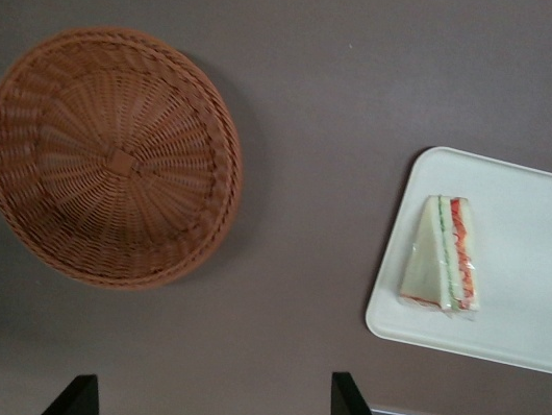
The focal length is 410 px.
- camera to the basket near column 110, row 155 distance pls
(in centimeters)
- 49.2cm
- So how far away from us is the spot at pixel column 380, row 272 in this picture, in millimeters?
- 533mm
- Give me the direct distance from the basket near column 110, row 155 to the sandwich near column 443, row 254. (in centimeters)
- 42.0cm
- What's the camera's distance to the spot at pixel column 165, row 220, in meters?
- 0.508m
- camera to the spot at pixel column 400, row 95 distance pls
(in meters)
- 0.486m
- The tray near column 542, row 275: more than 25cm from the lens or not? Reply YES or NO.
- YES
